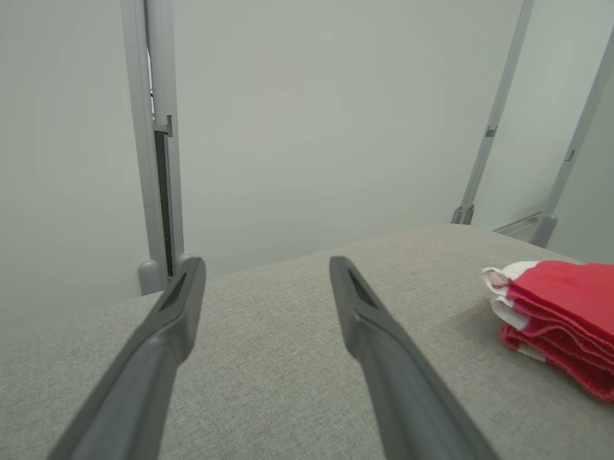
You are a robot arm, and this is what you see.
### Along the viewing direction, how far away is the spot at <408, 51>? A rough figure will do.
757 mm.

### Report the point-to-point distance between the spot at <188, 23> and the spot at <1, 167>. A rough figure will do.
347 mm.

### Which sits further from the lens, the spot at <428, 294> or the spot at <89, 223>?
The spot at <89, 223>.

